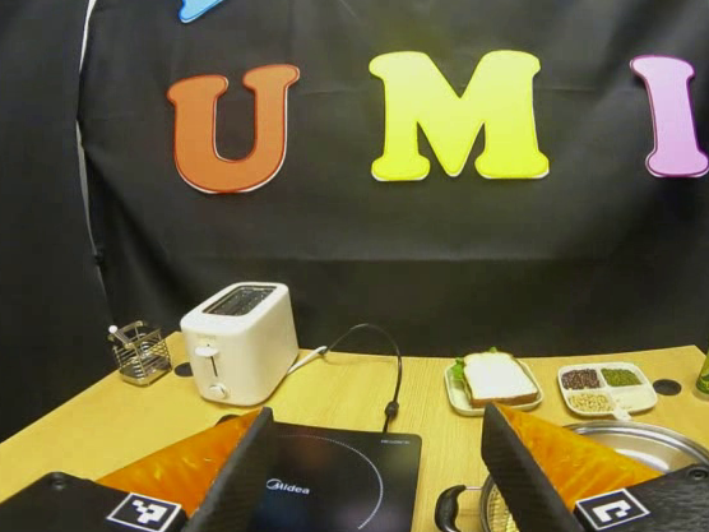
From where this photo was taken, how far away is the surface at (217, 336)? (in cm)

53.8 cm

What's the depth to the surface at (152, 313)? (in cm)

89.2 cm

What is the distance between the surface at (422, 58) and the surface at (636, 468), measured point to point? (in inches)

30.4 in

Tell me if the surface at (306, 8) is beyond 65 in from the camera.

nope

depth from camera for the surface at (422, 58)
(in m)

0.663 m

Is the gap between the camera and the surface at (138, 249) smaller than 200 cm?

yep

